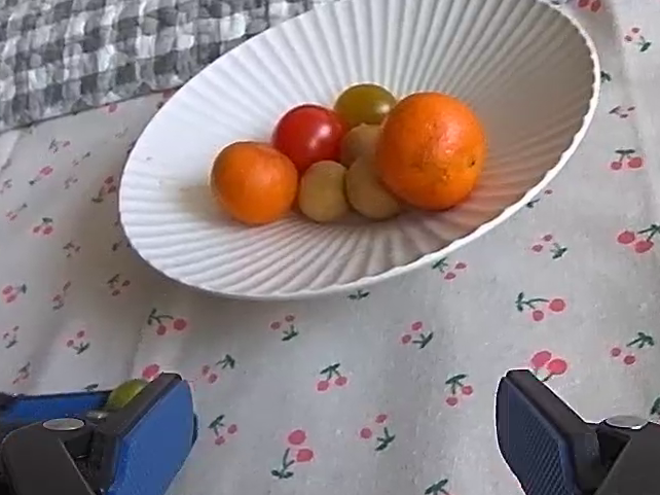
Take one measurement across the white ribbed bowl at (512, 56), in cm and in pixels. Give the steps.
Actual size ≈ 20.9 cm
Edges: (127, 234), (592, 46)
Size in pixels = √((592 - 127)² + (234 - 46)²) = 502 px
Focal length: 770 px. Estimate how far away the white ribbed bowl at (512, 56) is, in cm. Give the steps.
Distance from the camera = focal length × actual size / size in pixels = 770 × 20.9 / 502 = 32.1 cm
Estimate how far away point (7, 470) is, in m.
0.079
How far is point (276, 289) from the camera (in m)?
0.261
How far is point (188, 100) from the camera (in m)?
0.389
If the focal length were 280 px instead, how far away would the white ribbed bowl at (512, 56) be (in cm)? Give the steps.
Distance from the camera = focal length × actual size / size in pixels = 280 × 20.9 / 502 = 11.7 cm
